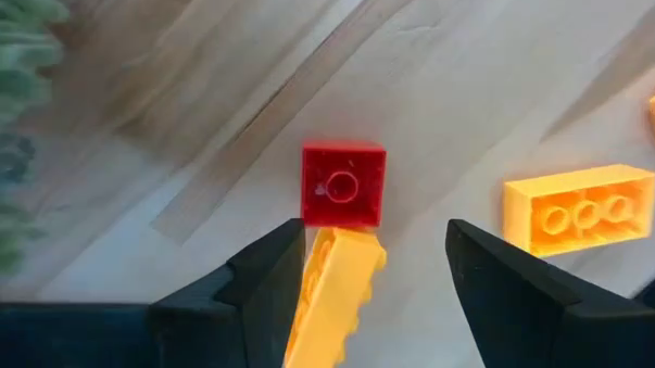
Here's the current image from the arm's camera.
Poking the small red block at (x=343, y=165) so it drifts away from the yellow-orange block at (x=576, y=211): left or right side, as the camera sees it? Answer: Right
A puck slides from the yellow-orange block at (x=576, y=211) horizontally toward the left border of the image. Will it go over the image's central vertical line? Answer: Yes
